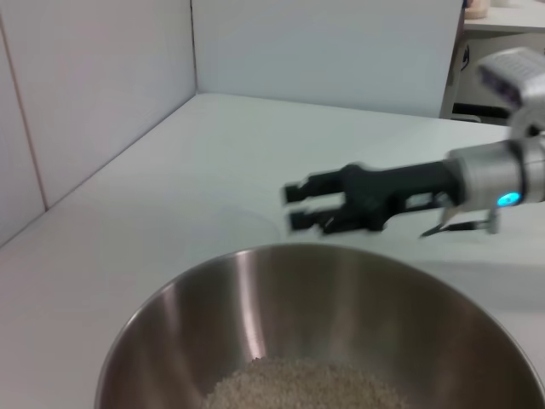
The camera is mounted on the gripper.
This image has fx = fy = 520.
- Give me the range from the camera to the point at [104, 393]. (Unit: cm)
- 23.7 cm.
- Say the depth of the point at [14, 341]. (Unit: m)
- 0.399 m.
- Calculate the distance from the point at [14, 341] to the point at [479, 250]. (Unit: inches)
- 16.4 in.
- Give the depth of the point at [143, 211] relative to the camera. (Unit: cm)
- 55.5 cm.
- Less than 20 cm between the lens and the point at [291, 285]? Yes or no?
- No.
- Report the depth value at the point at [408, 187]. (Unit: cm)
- 41.2 cm.
